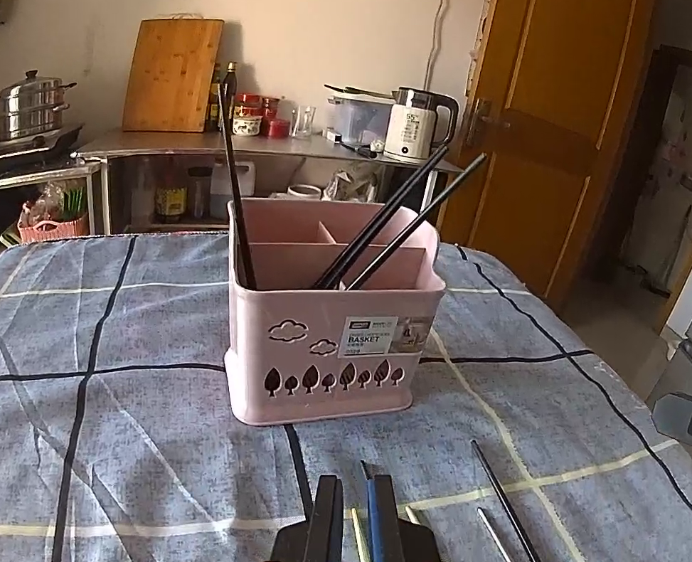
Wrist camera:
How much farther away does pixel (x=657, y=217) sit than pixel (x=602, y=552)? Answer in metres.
It's 2.745 m farther away.
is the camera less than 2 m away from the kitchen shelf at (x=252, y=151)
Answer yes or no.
Yes.
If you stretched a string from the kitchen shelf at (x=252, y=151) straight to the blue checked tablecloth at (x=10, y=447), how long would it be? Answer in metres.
About 1.094 m.
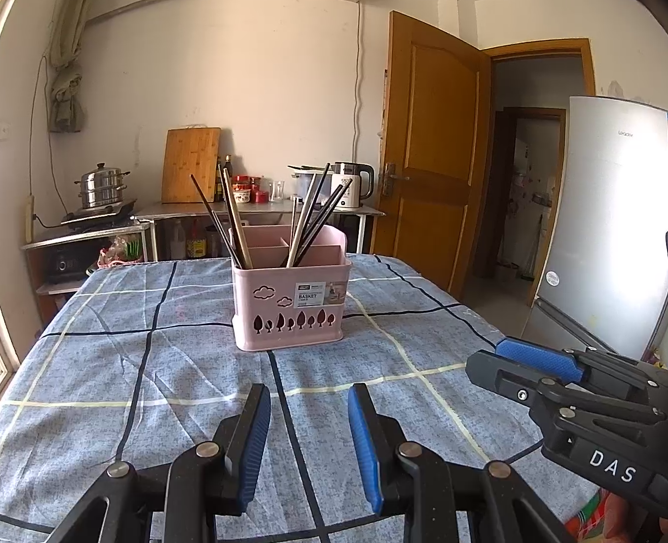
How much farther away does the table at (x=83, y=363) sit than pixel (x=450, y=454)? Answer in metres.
It's 0.041 m farther away.
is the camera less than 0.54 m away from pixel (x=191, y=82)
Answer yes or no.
No.
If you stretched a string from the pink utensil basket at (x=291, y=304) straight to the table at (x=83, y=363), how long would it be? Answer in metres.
About 0.288 m.
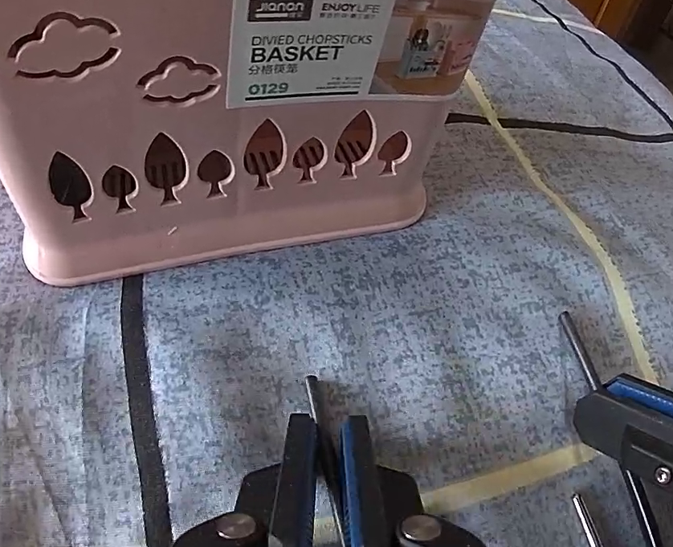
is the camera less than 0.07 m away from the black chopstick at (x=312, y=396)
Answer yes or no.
No.
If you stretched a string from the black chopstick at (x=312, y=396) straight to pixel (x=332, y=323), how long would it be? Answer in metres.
About 0.024 m.
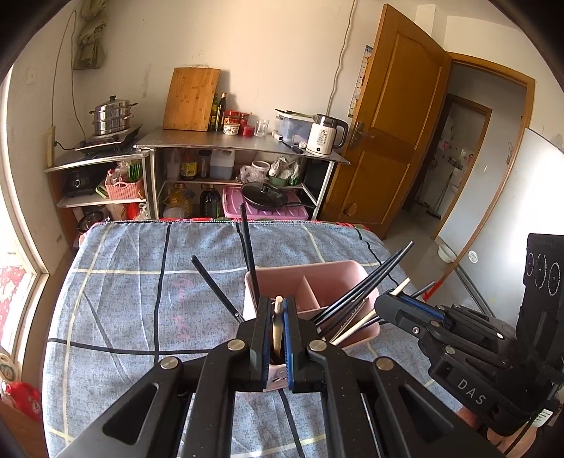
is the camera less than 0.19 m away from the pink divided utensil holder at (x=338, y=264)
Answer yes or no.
No.
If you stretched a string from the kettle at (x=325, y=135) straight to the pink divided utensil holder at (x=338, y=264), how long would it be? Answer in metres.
About 1.029 m.
